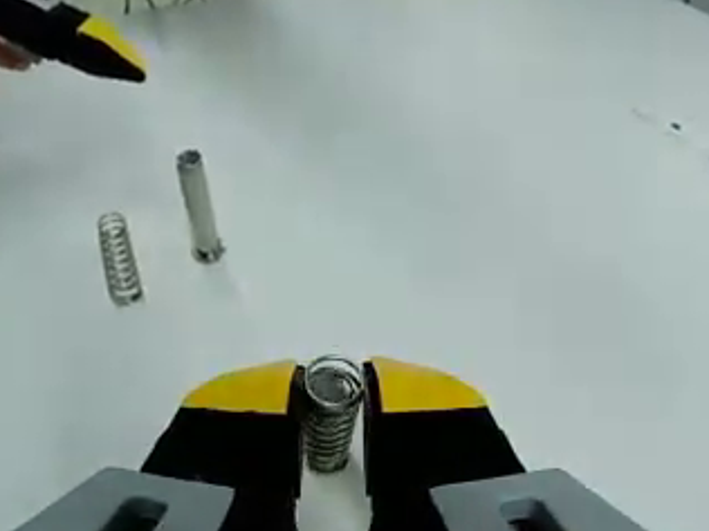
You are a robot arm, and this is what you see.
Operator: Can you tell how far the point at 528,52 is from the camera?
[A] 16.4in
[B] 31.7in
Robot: [A]
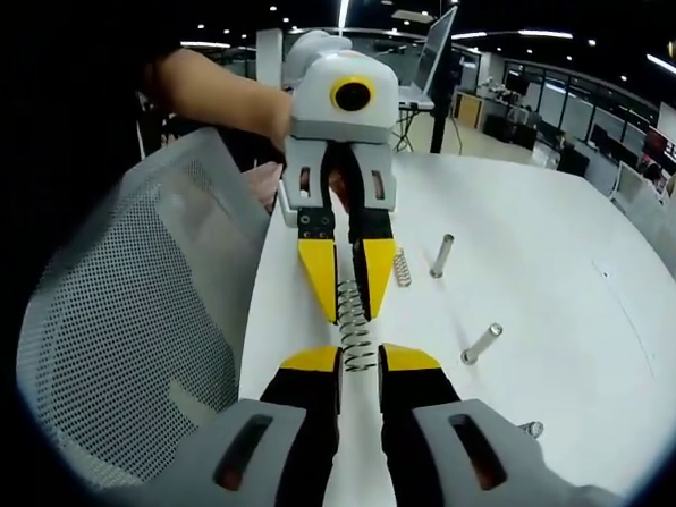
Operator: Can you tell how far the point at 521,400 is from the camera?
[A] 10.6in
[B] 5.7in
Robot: [B]
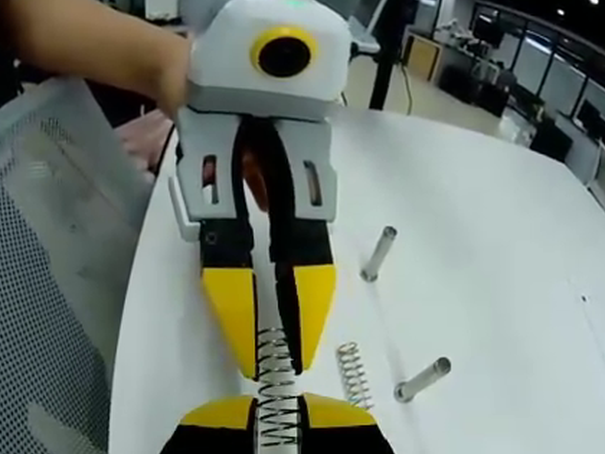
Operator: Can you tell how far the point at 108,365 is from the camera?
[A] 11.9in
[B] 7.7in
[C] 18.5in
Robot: [B]
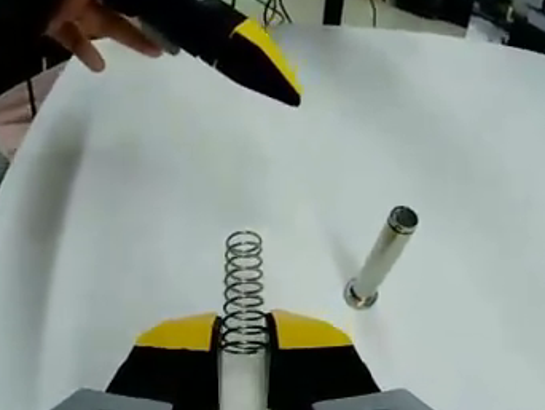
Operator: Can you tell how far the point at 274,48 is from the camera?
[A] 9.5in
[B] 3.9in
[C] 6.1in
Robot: [C]
